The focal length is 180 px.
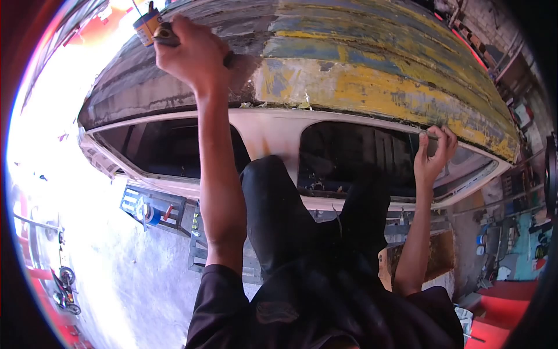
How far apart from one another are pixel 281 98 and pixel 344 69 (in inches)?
4.85

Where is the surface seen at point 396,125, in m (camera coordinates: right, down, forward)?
(0.211, -0.099, 0.280)

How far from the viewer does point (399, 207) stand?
2.791 ft

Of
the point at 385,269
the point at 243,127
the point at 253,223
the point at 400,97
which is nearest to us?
the point at 400,97

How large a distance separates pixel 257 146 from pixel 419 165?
0.377 meters

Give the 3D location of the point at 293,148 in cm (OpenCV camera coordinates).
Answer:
(2.3, -7.2, 42.6)

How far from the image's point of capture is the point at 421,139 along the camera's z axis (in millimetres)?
279

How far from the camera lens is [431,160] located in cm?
27.1

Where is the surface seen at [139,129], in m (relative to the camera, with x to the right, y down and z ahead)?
(-1.097, -0.372, 0.996)

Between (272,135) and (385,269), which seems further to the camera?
(385,269)

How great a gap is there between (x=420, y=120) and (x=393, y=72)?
11.1 cm

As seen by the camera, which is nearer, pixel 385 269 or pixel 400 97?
pixel 400 97

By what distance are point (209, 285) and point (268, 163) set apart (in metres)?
0.305

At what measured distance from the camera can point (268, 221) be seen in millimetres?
408

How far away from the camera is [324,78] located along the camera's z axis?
266 millimetres

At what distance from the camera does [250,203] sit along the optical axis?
1.391 ft

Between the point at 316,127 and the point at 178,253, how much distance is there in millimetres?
2258

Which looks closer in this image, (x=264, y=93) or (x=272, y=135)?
(x=264, y=93)

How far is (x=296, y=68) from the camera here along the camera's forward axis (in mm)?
262

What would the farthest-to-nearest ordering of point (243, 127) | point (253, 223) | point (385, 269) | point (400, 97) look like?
point (385, 269) → point (253, 223) → point (243, 127) → point (400, 97)

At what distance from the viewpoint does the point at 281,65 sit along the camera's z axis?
263mm

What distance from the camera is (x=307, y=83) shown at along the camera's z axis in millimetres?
274

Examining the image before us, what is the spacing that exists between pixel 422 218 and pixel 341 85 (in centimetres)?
32.5
